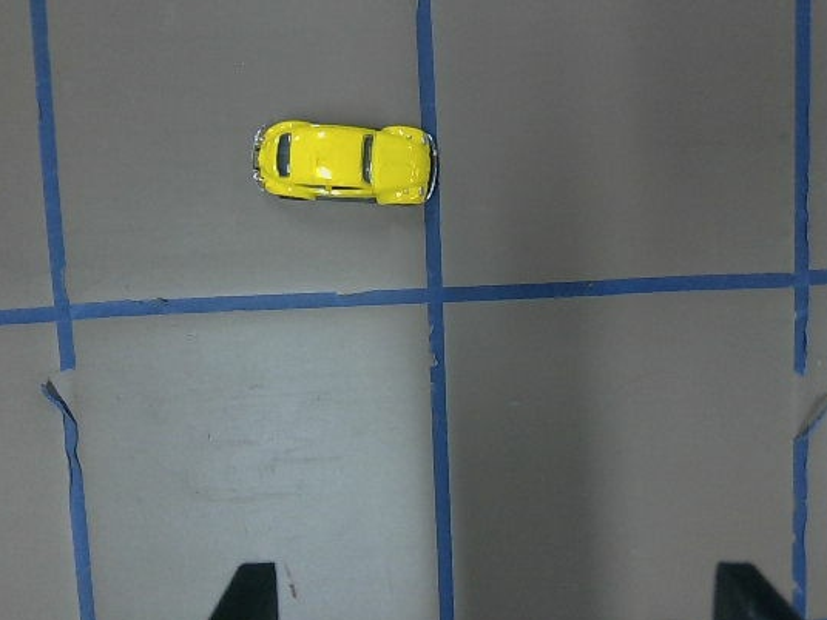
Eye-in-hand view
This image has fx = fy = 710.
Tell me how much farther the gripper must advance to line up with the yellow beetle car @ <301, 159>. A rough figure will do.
0.28 metres
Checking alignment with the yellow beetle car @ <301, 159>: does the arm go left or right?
left
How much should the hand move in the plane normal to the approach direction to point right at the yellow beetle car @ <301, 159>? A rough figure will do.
left 0.09 metres and up 0.13 metres
